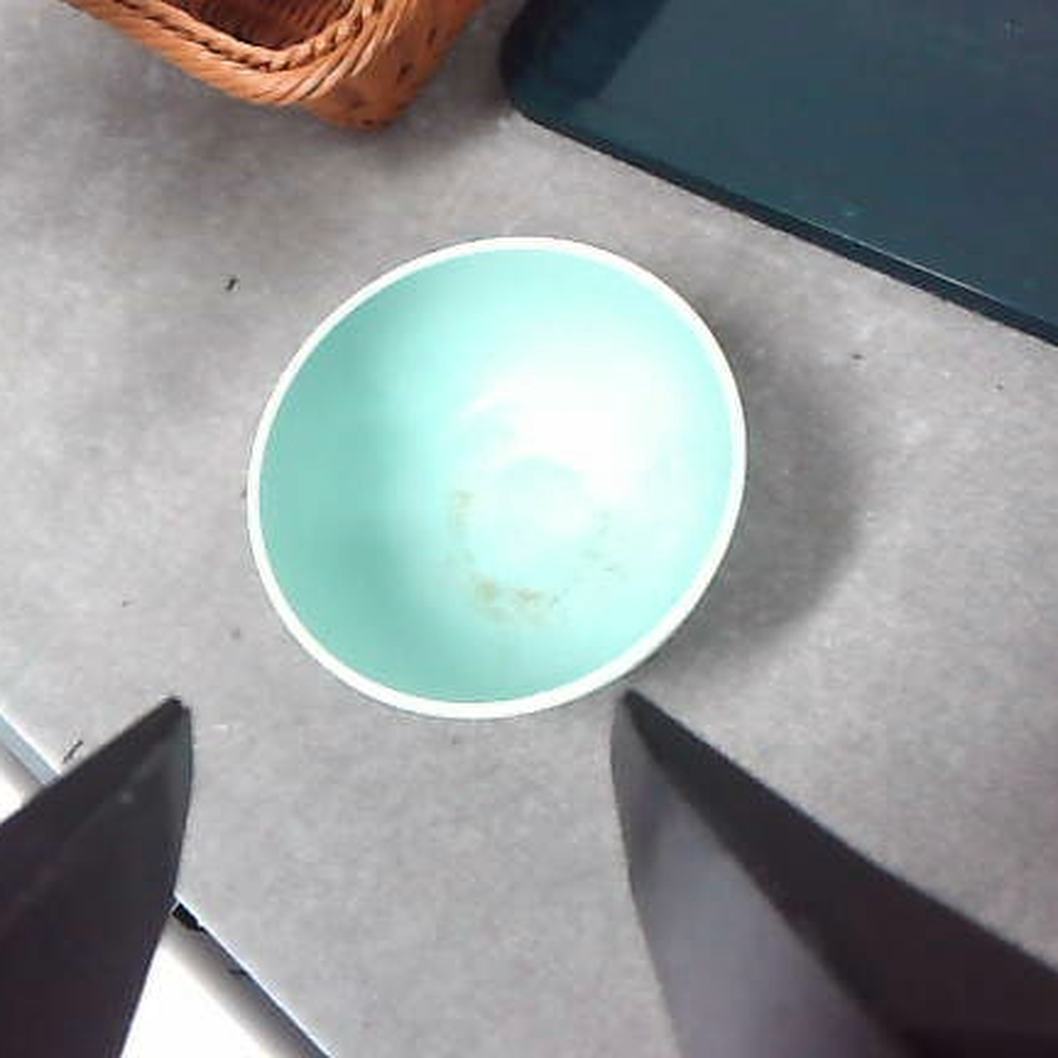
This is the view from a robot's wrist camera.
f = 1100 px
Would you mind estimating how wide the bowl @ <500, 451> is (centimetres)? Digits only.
12

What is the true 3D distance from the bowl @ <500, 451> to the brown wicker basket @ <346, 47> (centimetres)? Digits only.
12

